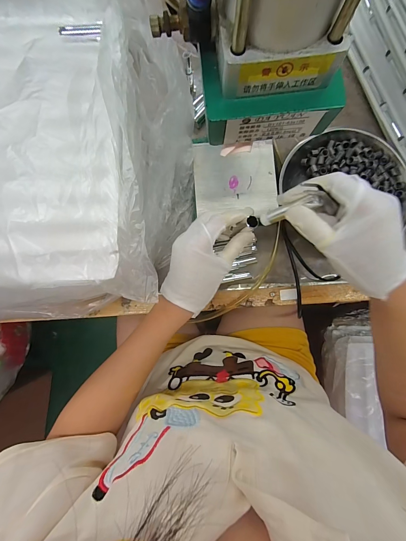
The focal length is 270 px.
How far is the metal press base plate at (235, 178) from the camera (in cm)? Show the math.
Edge pixels: (193, 178), (276, 178)
True size ~ 12.1 cm
Apparent size = 276 - 193 = 83 px
Depth = focal length * true size / apparent size = 270 * 12.1 / 83 = 39.4 cm
